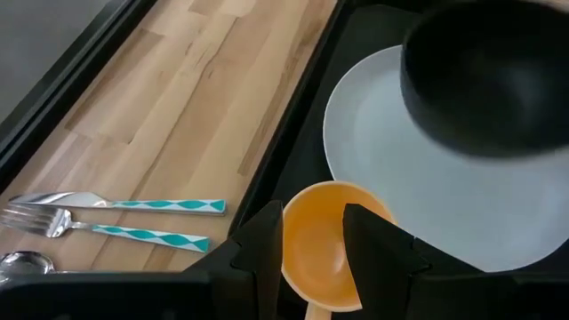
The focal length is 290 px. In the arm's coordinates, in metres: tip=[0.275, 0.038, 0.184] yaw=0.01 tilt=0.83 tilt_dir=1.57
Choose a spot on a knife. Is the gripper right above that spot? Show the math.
Knife: pixel (85, 200)
Where the gripper would land: (297, 272)
Gap right in the picture ≈ -0.221 m
Gap up in the picture ≈ 0.071 m
Picture right, in the arm's axes = (cos(yaw), sin(yaw)) = (cos(0.01), sin(0.01)) = (1.000, 0.010)
Picture up, in the arm's axes = (-sin(yaw), cos(yaw)) = (-0.010, 1.000)
Move = gap right · picture right + gap up · picture up = -0.221 · (1.000, 0.010) + 0.071 · (-0.010, 1.000) = (-0.222, 0.069) m
New position = tip + move = (0.275, 0.038) + (-0.222, 0.069) = (0.053, 0.107) m
Distance to move = √((-0.222)² + 0.069²) = 0.232 m
Lined up (within 0.02 m)? 0.232 ≥ 0.02, so no
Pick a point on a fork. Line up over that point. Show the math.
Fork: pixel (44, 221)
Where the gripper would land: (297, 272)
Gap right in the picture ≈ -0.257 m
Gap up in the picture ≈ 0.049 m
Picture right, in the arm's axes = (cos(yaw), sin(yaw)) = (cos(0.01), sin(0.01)) = (1.000, 0.010)
Picture up, in the arm's axes = (-sin(yaw), cos(yaw)) = (-0.010, 1.000)
Move = gap right · picture right + gap up · picture up = -0.257 · (1.000, 0.010) + 0.049 · (-0.010, 1.000) = (-0.257, 0.046) m
New position = tip + move = (0.275, 0.038) + (-0.257, 0.046) = (0.018, 0.084) m
Distance to move = √((-0.257)² + 0.046²) = 0.261 m
Lined up before the move (within 0.02 m)? 0.261 ≥ 0.02, so no
